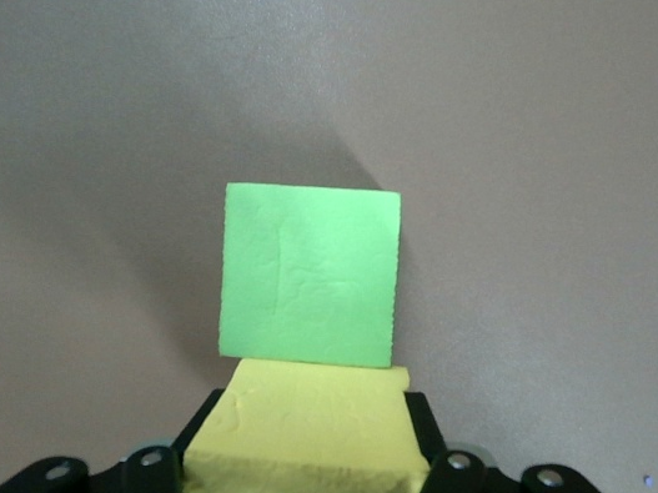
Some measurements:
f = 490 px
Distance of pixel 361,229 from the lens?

About 0.163 m.

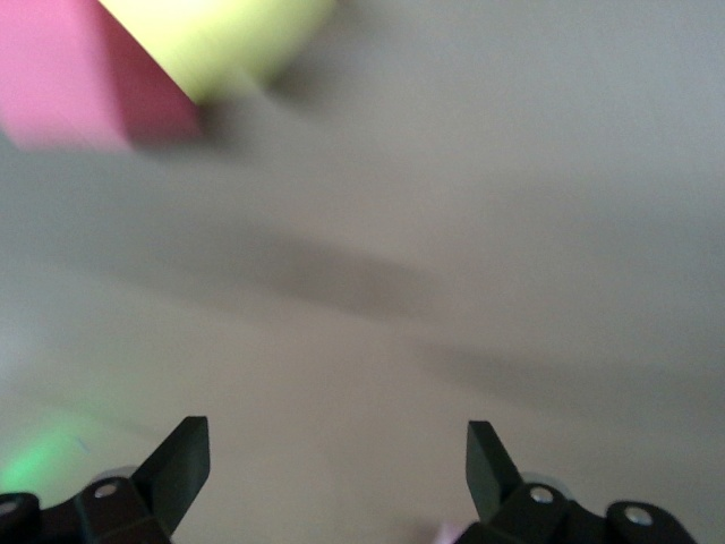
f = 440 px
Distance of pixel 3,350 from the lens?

About 0.343 m.

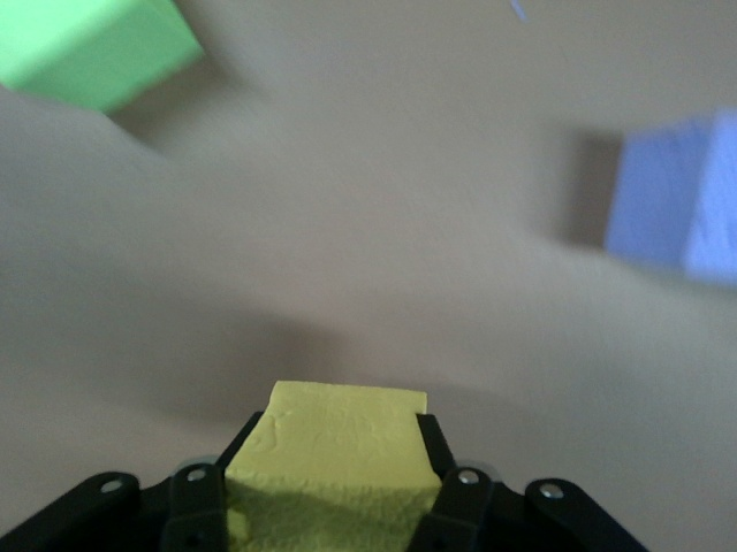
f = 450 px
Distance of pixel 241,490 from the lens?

About 0.111 m.

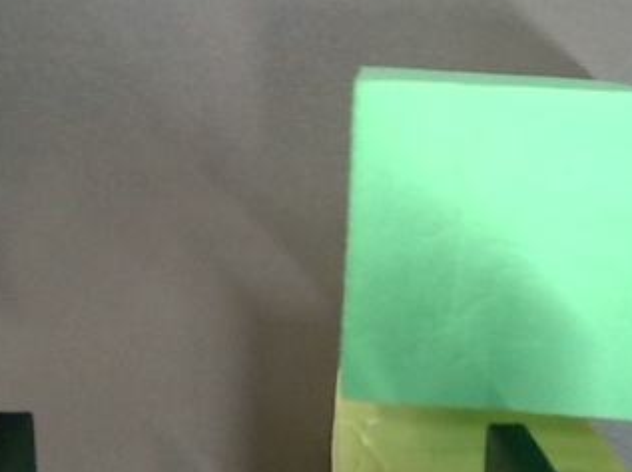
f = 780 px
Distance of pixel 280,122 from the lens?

About 0.192 m.

